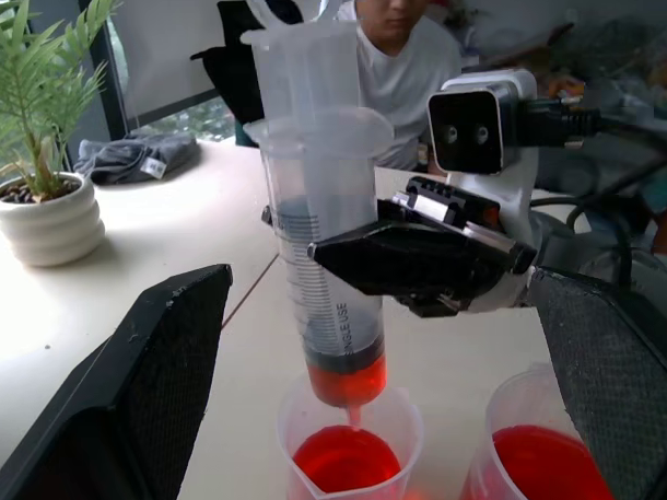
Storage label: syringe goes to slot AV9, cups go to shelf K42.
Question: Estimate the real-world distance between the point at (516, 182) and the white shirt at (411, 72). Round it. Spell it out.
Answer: thirty-five inches

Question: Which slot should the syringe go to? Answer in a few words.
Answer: Slot AV9

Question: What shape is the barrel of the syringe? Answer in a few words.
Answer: A long cylinder

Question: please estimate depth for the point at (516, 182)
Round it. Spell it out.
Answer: eight inches

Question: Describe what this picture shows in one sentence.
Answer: A robot gripper holds a large syringe with red liquid in it over a clear cup on a white table, with another cup of red liquid, a potted plant and a seated person also in view.

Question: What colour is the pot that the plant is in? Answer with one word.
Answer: White

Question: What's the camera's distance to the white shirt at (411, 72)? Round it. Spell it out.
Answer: forty inches

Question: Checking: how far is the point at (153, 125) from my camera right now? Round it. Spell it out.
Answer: forty-five inches

